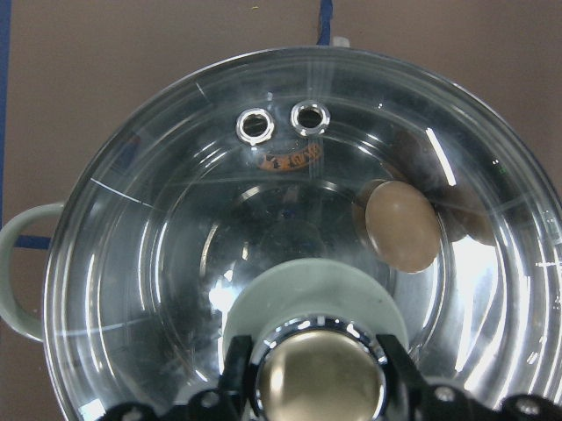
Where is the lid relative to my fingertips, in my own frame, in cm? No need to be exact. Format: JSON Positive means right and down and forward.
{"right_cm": 3, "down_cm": -8, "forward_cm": 10}
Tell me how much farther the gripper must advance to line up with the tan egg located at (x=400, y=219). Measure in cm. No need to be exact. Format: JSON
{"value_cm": 9}
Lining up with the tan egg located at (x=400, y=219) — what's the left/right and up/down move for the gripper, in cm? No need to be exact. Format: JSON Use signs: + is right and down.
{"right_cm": 6, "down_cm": -5}
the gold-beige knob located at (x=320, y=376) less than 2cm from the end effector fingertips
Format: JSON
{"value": false}
